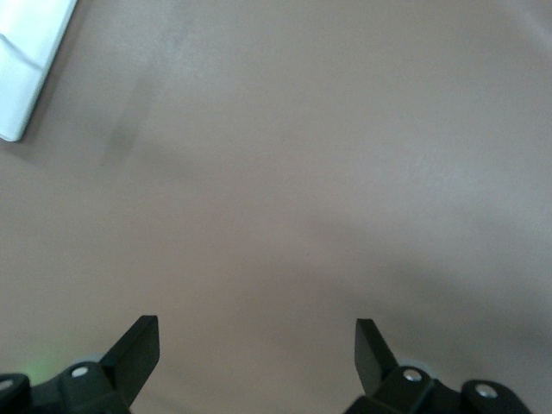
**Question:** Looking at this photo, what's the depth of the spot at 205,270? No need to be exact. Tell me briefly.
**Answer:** Roughly 485 millimeters from the viewpoint.

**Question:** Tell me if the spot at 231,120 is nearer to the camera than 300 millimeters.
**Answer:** No

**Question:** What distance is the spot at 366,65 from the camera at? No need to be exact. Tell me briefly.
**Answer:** Roughly 421 millimeters.

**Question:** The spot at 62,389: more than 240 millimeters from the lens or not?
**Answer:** No

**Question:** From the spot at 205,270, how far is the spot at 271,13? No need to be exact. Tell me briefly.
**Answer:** About 353 millimeters apart.

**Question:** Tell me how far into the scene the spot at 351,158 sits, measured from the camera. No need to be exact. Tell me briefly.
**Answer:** I'd say 445 millimeters.

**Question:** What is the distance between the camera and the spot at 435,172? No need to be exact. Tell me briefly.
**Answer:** Looks like 446 millimeters.

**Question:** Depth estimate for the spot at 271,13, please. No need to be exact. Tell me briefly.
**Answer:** It's about 413 millimeters away.

